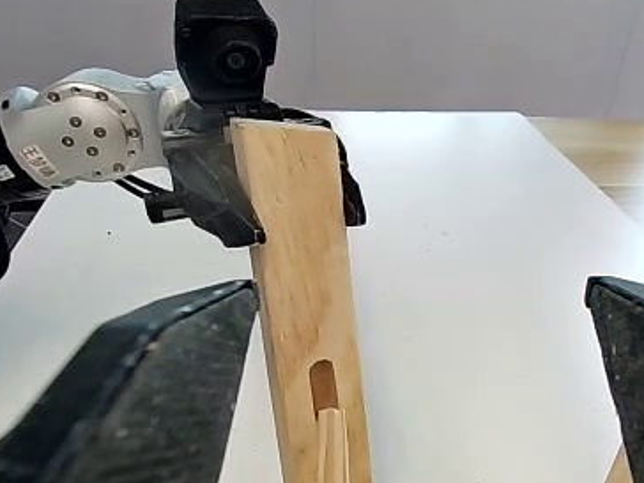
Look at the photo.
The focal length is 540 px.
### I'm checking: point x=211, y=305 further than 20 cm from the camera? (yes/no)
no

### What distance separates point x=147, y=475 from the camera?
Estimated at 6.7 cm.

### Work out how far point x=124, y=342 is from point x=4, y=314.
Roughly 48.1 cm.

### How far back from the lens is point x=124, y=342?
That's 7.2 cm.

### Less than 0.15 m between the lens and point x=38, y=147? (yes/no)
no

